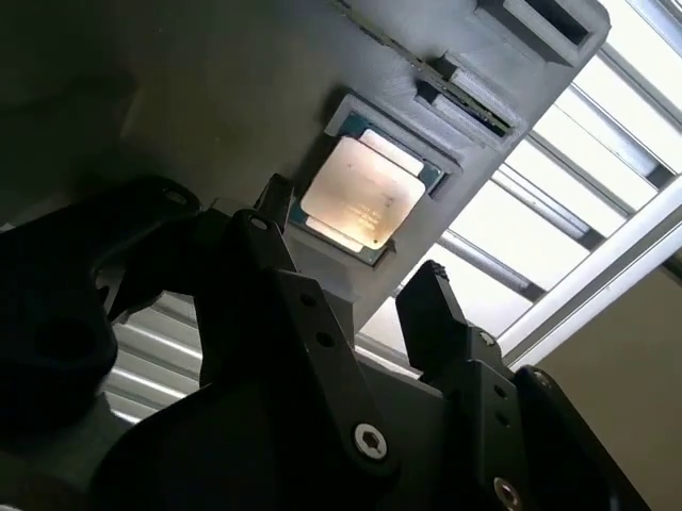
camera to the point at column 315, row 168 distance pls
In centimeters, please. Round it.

18

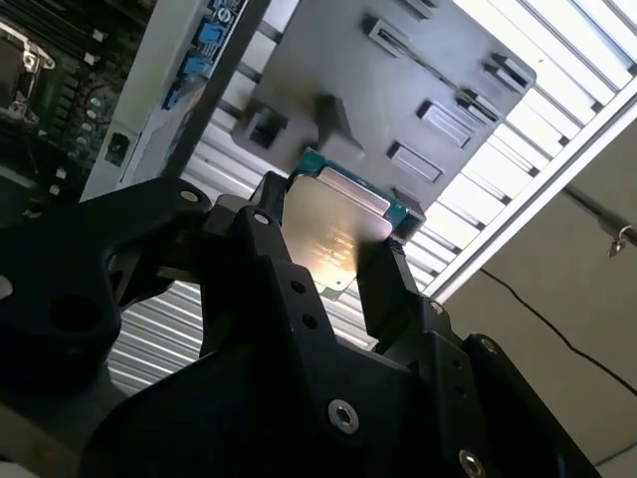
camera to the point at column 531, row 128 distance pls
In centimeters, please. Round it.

40

